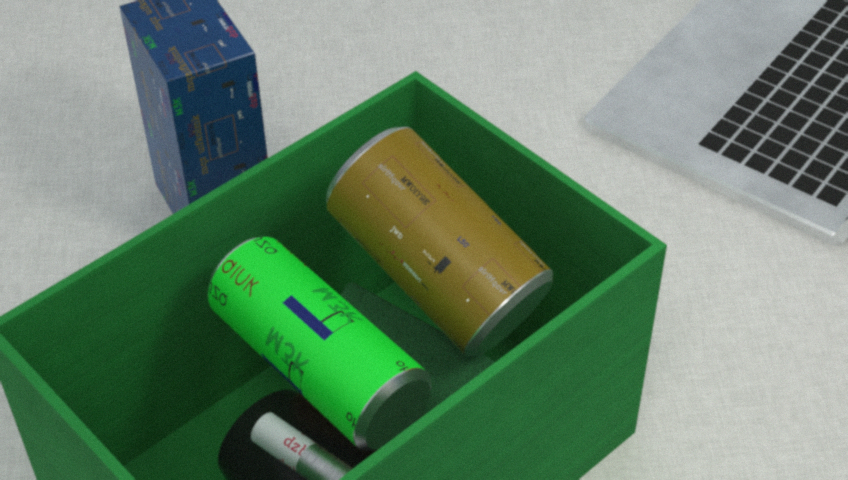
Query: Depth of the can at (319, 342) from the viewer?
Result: 72.5 cm
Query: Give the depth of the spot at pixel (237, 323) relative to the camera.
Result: 76.0 cm
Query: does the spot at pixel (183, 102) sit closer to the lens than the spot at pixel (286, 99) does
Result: Yes
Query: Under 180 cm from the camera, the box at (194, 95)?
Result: Yes
